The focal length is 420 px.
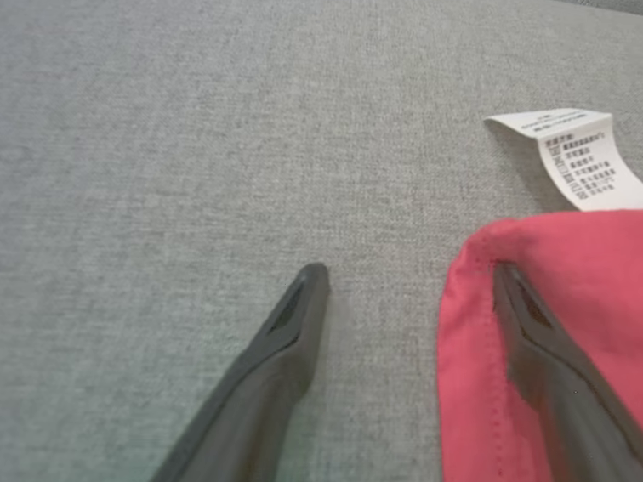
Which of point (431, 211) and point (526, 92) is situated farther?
point (526, 92)

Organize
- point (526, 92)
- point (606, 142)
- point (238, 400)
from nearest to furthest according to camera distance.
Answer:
point (238, 400), point (606, 142), point (526, 92)

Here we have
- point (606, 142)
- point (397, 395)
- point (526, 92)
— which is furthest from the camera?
point (526, 92)

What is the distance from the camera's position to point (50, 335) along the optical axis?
0.105 metres

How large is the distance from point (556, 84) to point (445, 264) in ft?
0.333

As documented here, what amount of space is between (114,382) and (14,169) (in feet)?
0.243

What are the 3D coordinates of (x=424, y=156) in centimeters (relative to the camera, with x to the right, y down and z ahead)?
(3.3, -2.7, 12.9)

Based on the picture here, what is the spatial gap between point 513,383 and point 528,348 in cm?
1.9

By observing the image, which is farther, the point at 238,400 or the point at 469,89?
the point at 469,89

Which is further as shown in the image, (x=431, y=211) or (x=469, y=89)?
(x=469, y=89)

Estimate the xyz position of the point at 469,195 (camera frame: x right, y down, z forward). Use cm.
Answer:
(4.4, -1.4, 12.0)

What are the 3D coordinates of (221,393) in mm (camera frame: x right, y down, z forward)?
(-16, 25, 73)

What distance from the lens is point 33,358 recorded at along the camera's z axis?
0.103 meters

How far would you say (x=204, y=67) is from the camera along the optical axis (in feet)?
0.514

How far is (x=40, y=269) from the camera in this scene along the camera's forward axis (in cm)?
11.4

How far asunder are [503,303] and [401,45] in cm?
12.0

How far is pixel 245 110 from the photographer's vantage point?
0.469ft

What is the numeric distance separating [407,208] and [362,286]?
0.028 metres

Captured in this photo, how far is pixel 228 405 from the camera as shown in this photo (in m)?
0.071

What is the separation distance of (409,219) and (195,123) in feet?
0.244

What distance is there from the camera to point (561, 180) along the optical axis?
114 mm

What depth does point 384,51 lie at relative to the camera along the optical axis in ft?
0.532

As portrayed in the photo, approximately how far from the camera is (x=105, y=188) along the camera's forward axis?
0.127 meters
